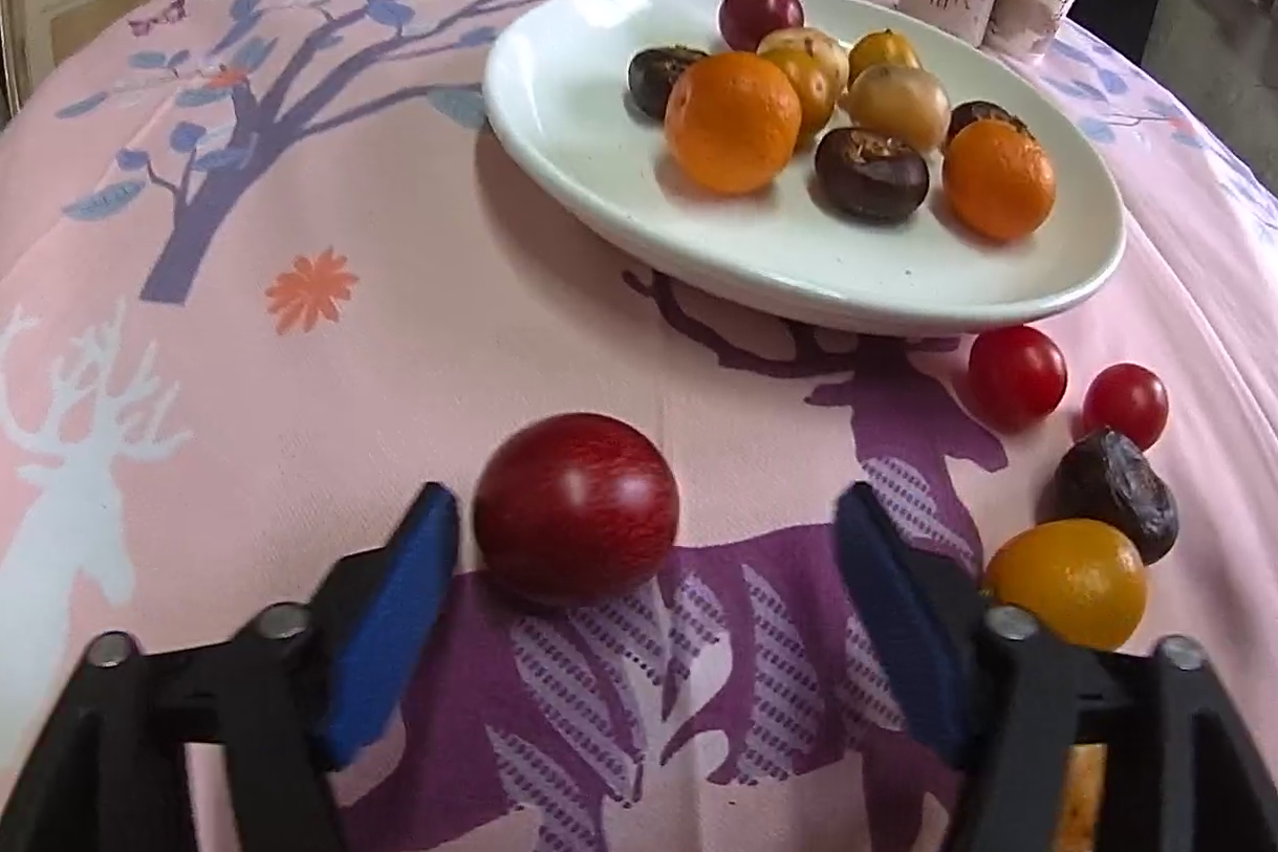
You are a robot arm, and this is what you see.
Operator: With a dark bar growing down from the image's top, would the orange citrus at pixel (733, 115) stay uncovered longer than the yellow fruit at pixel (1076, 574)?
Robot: no
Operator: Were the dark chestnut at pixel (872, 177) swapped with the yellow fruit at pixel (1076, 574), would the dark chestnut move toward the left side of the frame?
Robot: no
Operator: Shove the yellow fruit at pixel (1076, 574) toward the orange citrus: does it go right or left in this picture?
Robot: left
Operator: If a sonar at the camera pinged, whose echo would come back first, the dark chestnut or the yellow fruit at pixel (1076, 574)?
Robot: the yellow fruit
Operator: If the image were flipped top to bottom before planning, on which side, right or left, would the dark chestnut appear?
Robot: right
